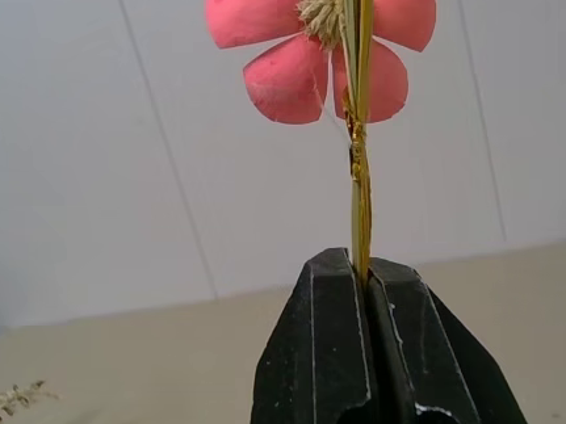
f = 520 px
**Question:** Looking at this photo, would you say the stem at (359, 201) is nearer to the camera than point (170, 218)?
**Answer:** Yep.

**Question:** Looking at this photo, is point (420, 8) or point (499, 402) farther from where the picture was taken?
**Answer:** Point (420, 8).

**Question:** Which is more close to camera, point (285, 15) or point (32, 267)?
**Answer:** Point (285, 15).

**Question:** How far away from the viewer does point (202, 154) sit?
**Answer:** 72.7 cm.

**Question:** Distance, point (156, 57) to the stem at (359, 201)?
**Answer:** 66.0 cm.

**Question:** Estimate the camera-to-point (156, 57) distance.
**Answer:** 69.7 cm.

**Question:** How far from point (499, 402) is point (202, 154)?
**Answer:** 68.8 cm.

